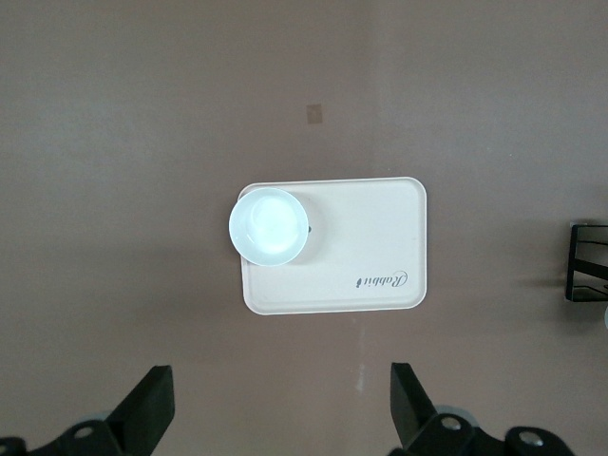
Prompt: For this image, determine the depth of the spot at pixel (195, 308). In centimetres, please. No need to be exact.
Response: 63cm

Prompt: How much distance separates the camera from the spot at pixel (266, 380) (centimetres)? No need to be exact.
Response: 64cm

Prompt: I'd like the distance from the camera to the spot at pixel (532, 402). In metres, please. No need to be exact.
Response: 0.65m

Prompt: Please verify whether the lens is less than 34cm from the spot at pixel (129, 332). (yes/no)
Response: No

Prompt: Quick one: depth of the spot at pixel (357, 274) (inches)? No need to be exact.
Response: 24in

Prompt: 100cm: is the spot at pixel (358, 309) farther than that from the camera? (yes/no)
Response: No

